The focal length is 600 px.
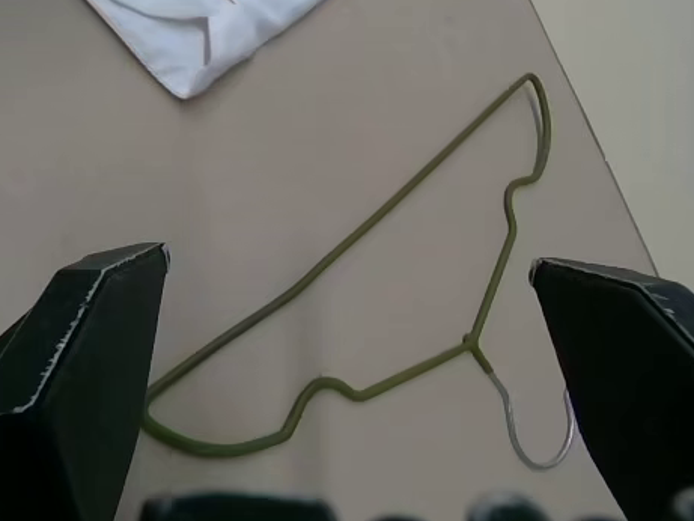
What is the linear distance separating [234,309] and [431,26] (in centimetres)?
19.5

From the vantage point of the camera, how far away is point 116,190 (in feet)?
0.700

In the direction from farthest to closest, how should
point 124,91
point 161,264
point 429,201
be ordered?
point 429,201, point 124,91, point 161,264

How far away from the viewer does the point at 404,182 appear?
0.296 meters

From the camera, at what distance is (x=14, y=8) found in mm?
194

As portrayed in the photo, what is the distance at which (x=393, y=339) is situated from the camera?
27.6cm

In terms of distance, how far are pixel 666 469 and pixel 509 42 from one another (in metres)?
0.336

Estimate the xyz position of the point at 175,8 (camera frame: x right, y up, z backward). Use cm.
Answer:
(-6.8, 10.1, -22.8)

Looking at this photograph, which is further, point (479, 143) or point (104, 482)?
point (479, 143)

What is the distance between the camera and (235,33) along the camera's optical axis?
0.799ft

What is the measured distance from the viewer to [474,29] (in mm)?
344

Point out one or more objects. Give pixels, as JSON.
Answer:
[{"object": "wire hanger", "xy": [414, 307]}]

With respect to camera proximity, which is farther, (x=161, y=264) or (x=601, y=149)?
(x=601, y=149)

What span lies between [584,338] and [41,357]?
7.1 cm

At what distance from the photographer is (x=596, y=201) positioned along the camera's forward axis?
391mm

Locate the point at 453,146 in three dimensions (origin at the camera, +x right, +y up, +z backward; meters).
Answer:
(0.056, 0.061, -0.317)

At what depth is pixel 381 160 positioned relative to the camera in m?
0.291

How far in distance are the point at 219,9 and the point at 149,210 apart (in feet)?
0.294
